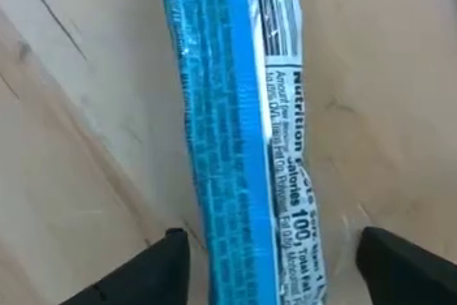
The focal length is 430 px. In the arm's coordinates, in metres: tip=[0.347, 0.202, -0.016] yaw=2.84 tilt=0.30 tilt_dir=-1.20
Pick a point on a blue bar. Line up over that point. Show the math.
Blue bar: at (242, 154)
Going straight down, the gripper lands at: (290, 252)
Offset right in the image: about -0.005 m
Offset up in the image: about 0.027 m
Image right, in the arm's axes = (cos(yaw), sin(yaw)) = (cos(2.84), sin(2.84)) = (-0.955, 0.297)
Image up, in the arm's axes = (-sin(yaw), cos(yaw)) = (-0.297, -0.955)
Move = offset right * image right + offset up * image up = -0.005 * (-0.955, 0.297) + 0.027 * (-0.297, -0.955) = (-0.003, -0.027) m
Target = tip + move = (0.347, 0.202) + (-0.003, -0.027) = (0.344, 0.175) m
Distance to move = sqrt((-0.003)^2 + (-0.027)^2) = 0.027 m
Lined up before the move (within 0.02 m)? 0.027 >= 0.02, so no
